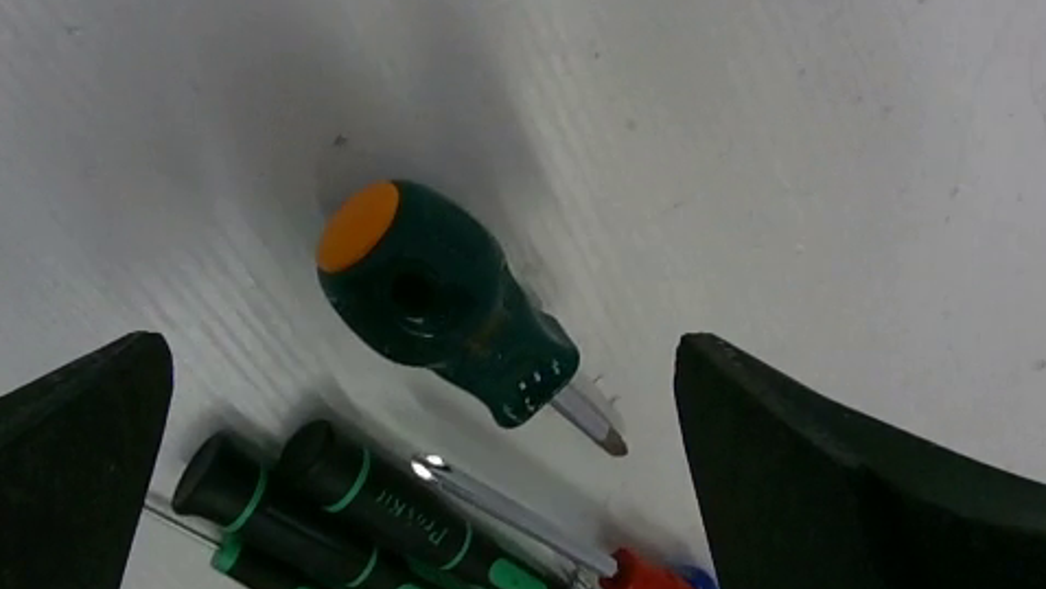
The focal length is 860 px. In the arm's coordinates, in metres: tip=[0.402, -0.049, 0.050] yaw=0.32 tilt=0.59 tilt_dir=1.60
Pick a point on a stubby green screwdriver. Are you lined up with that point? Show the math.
Stubby green screwdriver: pixel (443, 298)
Going straight down, the gripper lands at: (405, 319)
Gap right in the picture ≈ 0.006 m
Gap up in the picture ≈ 0.003 m
Picture right, in the arm's axes = (cos(yaw), sin(yaw)) = (cos(0.32), sin(0.32)) = (0.949, 0.315)
Picture up, in the arm's axes = (-sin(yaw), cos(yaw)) = (-0.315, 0.949)
Move = gap right × picture right + gap up × picture up = 0.006 × (0.949, 0.315) + 0.003 × (-0.315, 0.949) = (0.005, 0.005) m
Goal = tip + move = (0.402, -0.049) + (0.005, 0.005) = (0.407, -0.044) m
Length of the move = √(0.005² + 0.005²) = 0.007 m
Lined up (within 0.02 m)? 0.007 < 0.02, so yes
